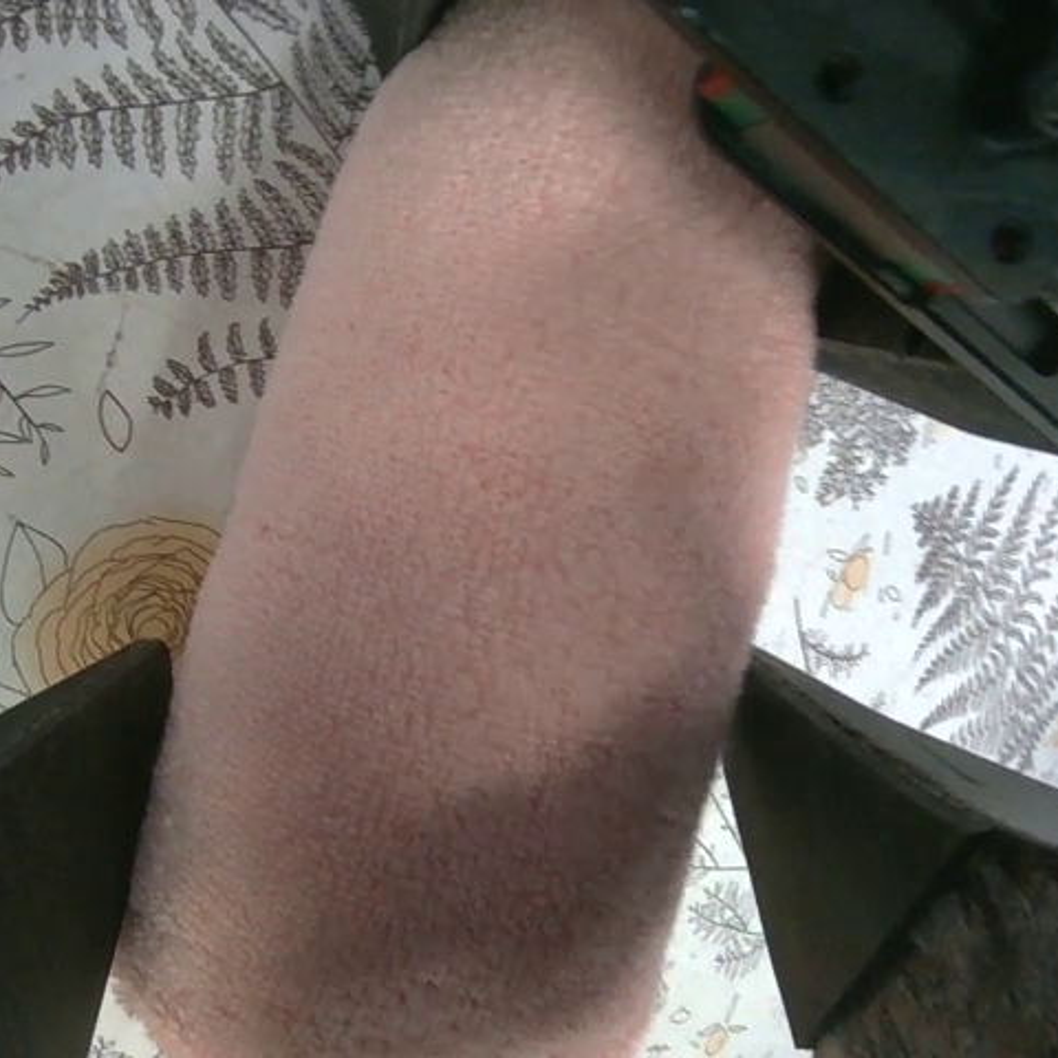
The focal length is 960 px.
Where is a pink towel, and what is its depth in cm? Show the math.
Pixel: (468, 649)
Opposite edges: (238, 483), (753, 623)
Size in the image = √((753 - 238)² + (623 - 483)²) = 534 px
Physical size ≈ 6.7 cm
Distance from the camera = focal length · physical size / size in the image = 960 · 6.7 / 534 = 12.0 cm
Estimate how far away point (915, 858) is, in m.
0.084
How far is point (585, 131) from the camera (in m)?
0.102
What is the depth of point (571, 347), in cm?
10.6
